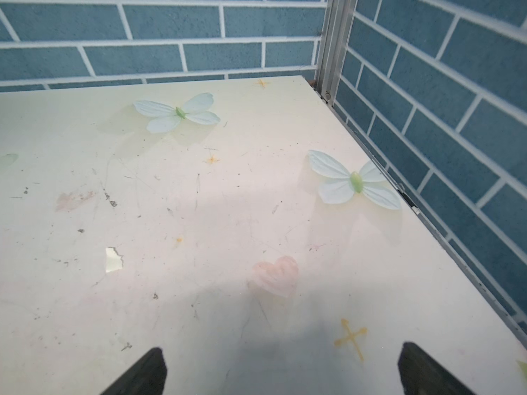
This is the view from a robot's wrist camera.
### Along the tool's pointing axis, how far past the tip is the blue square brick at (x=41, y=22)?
29.6 cm

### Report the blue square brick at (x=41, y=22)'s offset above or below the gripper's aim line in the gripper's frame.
up: 15.7 cm

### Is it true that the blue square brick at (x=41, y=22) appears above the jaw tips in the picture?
yes

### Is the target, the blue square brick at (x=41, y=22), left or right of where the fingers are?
left

